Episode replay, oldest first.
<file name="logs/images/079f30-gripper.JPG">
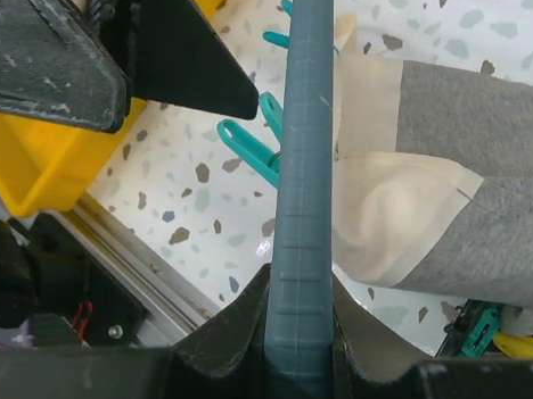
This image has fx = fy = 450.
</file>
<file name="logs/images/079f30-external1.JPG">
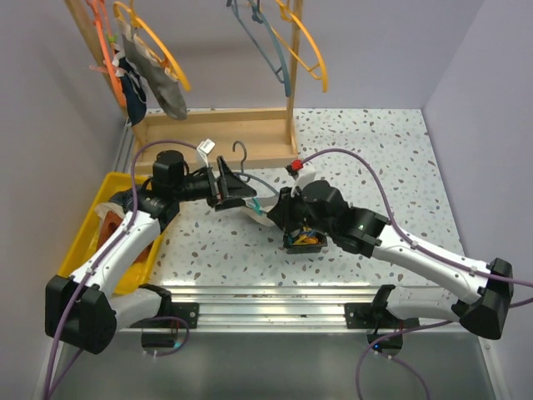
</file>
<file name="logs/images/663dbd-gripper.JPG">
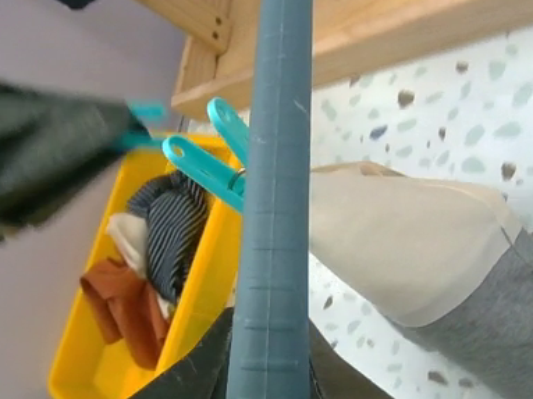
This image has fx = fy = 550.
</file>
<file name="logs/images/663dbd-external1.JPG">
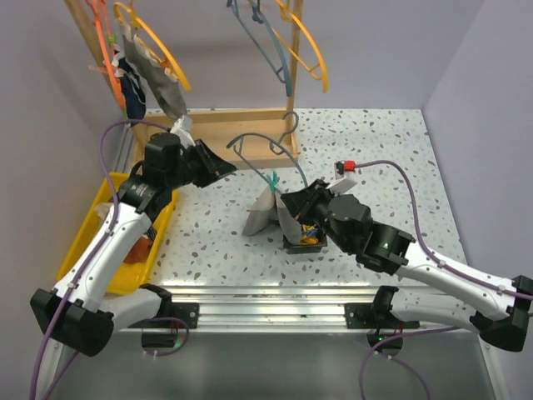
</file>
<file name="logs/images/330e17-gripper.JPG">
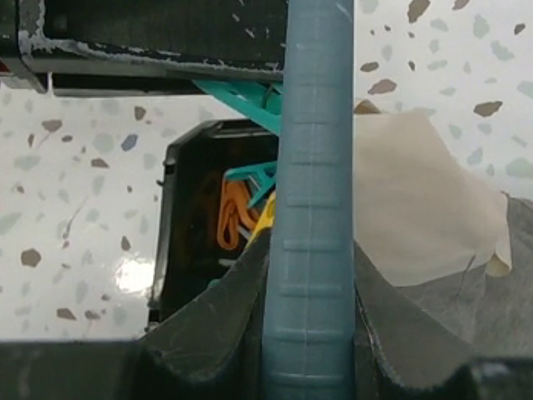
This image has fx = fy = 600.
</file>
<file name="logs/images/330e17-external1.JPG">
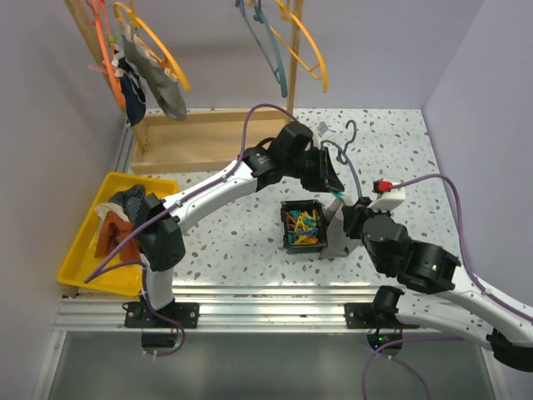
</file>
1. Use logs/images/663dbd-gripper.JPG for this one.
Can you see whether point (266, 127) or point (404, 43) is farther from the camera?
point (404, 43)
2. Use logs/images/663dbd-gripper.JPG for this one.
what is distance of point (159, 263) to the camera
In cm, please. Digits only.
62.6
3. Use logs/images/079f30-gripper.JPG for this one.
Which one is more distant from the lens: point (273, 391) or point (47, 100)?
point (47, 100)
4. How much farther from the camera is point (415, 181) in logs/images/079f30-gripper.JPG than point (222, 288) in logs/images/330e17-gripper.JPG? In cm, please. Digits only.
8.3
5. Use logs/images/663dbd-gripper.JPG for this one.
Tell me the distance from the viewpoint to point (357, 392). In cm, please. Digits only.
8.5
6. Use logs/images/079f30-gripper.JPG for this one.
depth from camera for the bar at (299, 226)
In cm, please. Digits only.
8.2
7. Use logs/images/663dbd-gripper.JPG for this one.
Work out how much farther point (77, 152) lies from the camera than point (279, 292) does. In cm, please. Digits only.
15.6
